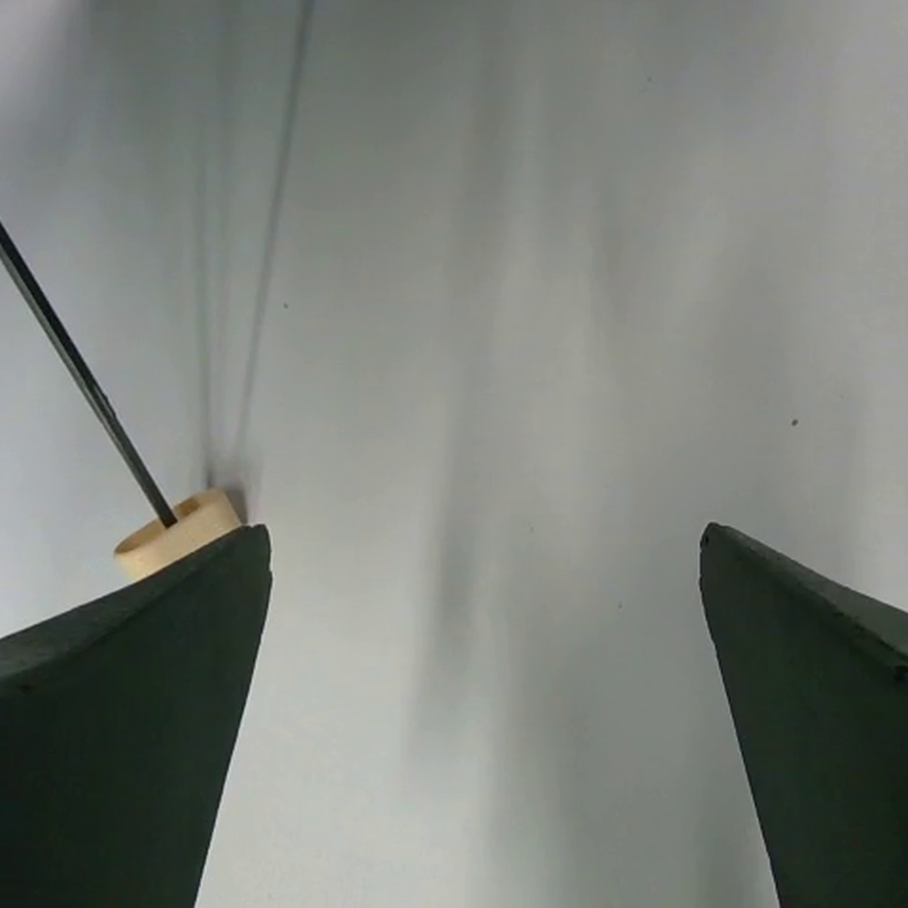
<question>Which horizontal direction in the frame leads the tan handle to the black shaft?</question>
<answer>left</answer>
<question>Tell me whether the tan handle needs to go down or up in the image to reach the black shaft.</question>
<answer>up</answer>
